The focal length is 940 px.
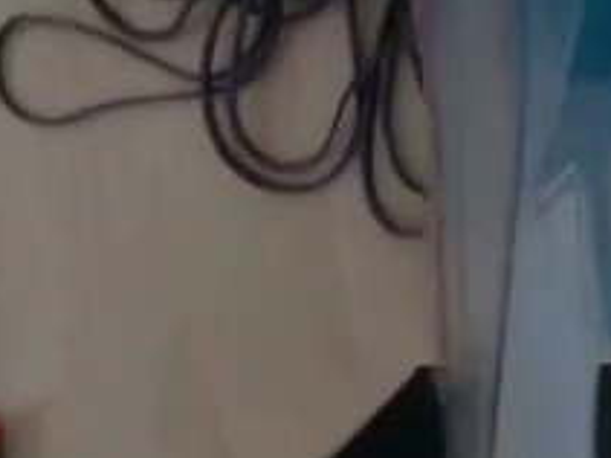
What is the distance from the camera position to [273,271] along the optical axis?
248 millimetres

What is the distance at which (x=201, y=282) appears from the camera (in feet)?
0.839

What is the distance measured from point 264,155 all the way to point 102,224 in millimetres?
51

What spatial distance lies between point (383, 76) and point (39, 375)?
13.0cm

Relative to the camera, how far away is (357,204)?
23.8 cm

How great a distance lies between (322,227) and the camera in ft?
0.794

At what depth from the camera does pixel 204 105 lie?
0.246m

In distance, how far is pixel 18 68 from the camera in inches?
10.56

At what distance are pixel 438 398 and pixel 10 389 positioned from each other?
21.3cm

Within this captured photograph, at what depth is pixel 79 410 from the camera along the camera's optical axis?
10.77 inches

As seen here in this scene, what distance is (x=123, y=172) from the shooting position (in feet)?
0.854

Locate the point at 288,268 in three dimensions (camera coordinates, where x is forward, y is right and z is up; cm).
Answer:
(24.6, -0.3, -1.0)

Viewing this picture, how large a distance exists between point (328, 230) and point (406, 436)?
0.523 feet

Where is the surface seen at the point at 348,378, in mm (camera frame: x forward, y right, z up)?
(244, 12, -39)

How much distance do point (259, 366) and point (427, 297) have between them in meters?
0.050

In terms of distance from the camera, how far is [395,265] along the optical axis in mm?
236

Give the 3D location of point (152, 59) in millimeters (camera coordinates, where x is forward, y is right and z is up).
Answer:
(252, -38, 44)
